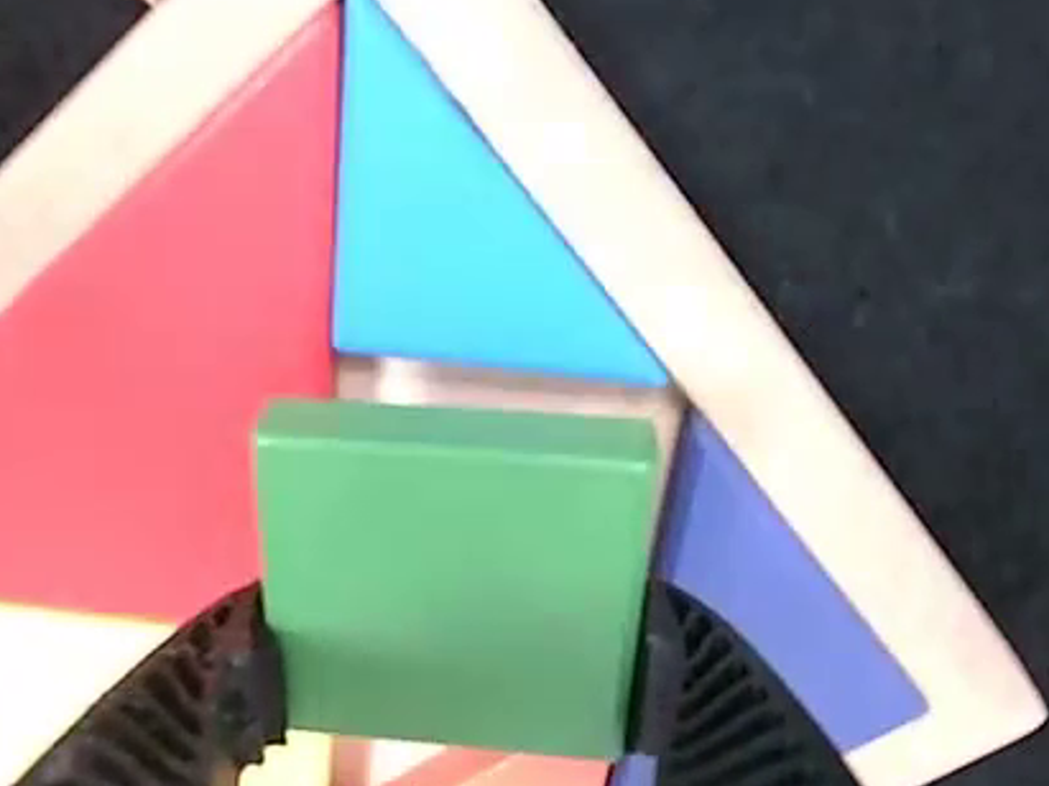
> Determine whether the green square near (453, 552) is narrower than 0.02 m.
no
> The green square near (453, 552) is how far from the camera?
0.113 m
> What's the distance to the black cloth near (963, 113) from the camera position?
0.116 m
